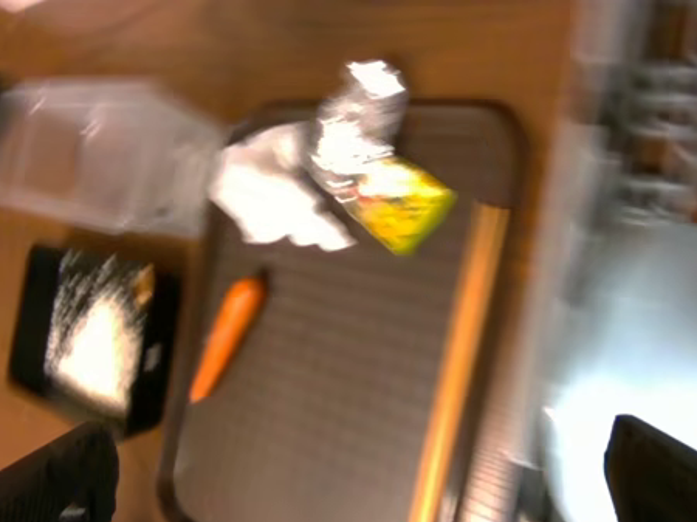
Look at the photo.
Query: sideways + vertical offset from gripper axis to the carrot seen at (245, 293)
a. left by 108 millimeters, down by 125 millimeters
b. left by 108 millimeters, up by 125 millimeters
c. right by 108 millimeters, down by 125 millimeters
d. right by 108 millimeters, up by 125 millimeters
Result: a
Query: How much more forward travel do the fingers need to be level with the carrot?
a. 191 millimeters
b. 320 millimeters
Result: b
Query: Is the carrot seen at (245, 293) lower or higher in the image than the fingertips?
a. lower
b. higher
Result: b
